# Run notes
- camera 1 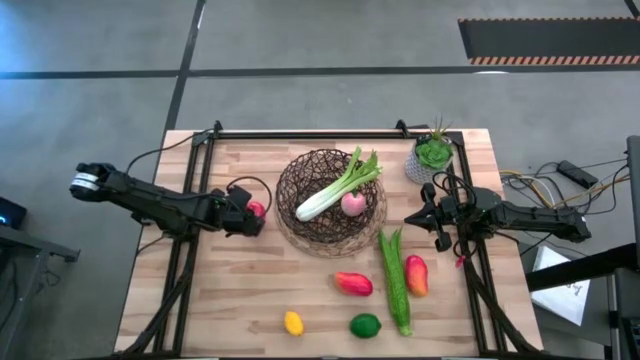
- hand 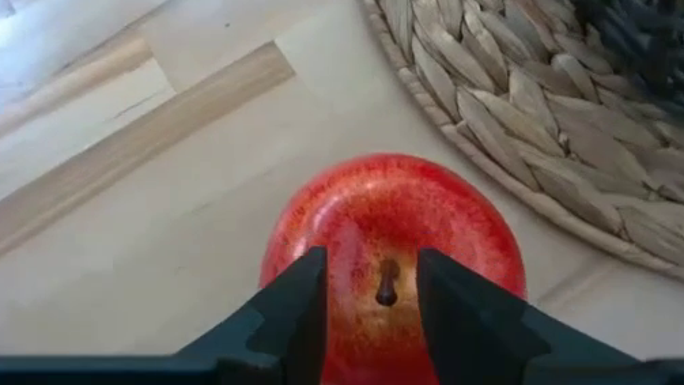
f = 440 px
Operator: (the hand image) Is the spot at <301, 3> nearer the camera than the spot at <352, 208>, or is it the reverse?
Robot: the spot at <352, 208>
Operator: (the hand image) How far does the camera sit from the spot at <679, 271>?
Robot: approximately 17.2 cm
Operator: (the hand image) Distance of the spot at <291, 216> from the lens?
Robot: approximately 12.0 cm
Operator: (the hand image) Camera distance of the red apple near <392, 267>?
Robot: approximately 11.0 cm
